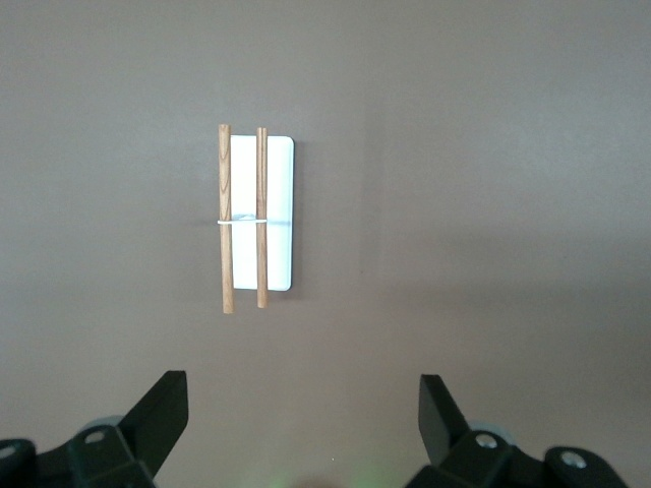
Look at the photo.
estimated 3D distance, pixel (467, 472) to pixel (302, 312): 55.7 cm.
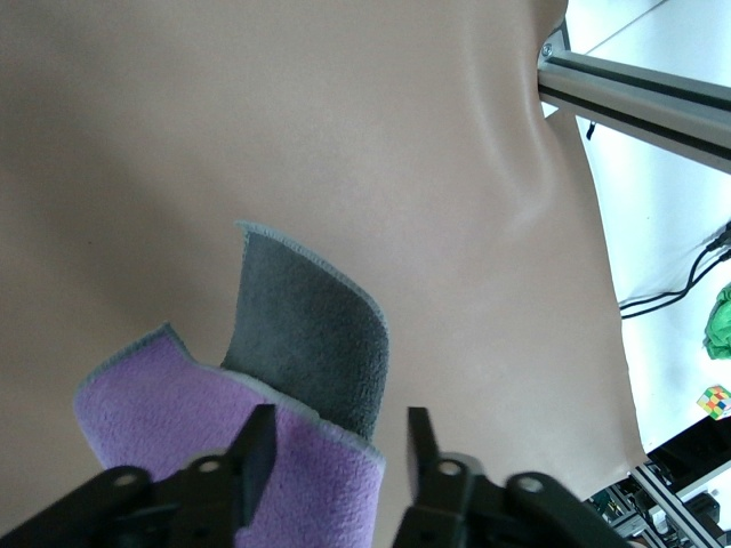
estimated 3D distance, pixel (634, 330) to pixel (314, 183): 69.0 cm.
